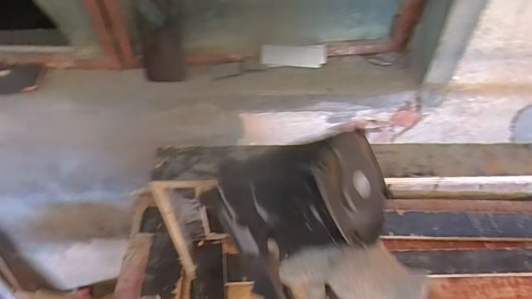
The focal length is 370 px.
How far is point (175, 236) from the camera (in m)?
0.598
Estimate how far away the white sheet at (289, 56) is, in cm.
72.4
